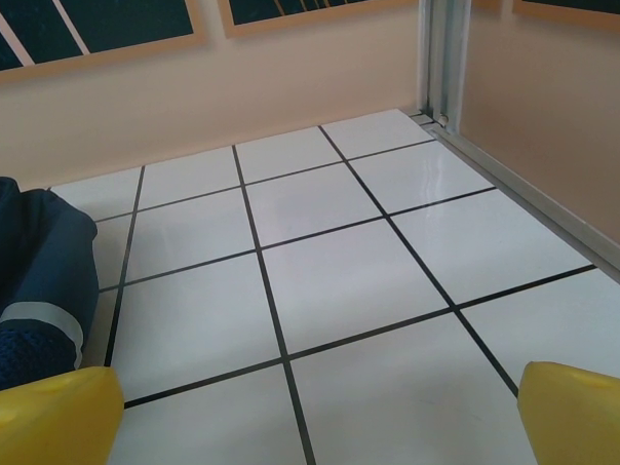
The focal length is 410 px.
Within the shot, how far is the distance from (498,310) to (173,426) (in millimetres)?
181

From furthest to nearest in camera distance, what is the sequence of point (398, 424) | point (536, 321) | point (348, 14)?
point (348, 14) → point (536, 321) → point (398, 424)

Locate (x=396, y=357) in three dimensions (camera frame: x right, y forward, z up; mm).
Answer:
(45, 210, -65)

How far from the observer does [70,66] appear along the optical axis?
0.409m

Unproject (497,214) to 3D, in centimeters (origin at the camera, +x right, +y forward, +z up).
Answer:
(13.6, 29.4, 1.3)

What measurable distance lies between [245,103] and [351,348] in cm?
34.5

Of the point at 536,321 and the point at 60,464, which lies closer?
the point at 60,464

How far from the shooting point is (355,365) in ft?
0.687

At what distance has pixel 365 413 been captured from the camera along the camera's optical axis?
188 mm

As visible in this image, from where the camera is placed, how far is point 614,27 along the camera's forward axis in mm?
282

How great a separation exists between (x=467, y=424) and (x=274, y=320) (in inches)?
4.55

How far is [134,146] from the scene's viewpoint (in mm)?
468

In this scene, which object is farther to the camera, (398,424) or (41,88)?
(41,88)

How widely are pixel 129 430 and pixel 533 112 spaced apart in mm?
395

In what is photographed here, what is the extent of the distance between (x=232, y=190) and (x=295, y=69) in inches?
7.17

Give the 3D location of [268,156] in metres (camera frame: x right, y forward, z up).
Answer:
(-0.043, 0.420, 0.078)

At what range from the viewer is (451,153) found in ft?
1.226

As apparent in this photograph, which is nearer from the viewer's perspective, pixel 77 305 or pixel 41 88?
pixel 77 305

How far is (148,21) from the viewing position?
40.4 centimetres

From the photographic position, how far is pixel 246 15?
423 mm

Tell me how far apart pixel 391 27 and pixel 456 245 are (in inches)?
12.26

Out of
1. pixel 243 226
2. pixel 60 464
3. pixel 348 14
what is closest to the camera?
pixel 60 464

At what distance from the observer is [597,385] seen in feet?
0.246
